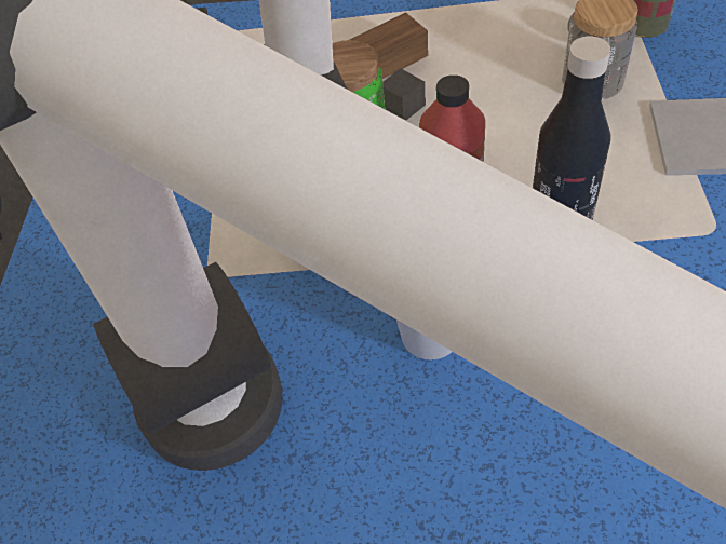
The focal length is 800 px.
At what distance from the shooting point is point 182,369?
1.982 ft

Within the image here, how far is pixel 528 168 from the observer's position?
0.88 metres

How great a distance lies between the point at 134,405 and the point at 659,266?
0.41m

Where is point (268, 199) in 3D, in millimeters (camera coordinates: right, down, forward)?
(-39, -30, 326)

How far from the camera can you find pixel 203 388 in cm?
61.9

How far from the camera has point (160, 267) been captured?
1.668 feet

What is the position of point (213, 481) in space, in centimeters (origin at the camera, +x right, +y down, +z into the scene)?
(-13.0, 18.3, 69.0)

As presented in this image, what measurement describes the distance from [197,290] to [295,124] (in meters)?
0.27

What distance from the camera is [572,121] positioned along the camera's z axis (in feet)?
2.21

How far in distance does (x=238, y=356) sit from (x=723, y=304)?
38.7 centimetres

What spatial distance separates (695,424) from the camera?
1.004 feet

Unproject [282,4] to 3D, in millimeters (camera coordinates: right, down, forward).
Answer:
(-60, -198, 592)

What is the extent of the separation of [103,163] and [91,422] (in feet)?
1.27

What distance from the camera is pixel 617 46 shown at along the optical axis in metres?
0.86

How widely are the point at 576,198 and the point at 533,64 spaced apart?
12.07 inches

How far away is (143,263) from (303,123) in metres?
0.22

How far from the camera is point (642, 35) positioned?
0.98 m

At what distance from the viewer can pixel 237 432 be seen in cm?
67.8
